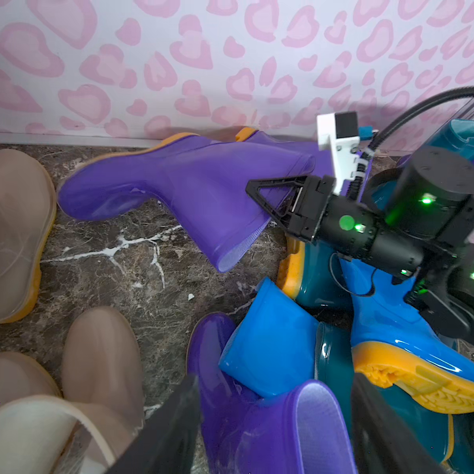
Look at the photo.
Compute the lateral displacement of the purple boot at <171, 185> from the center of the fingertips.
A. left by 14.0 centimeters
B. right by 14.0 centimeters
A.
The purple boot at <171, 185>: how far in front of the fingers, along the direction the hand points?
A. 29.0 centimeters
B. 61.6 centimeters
A.
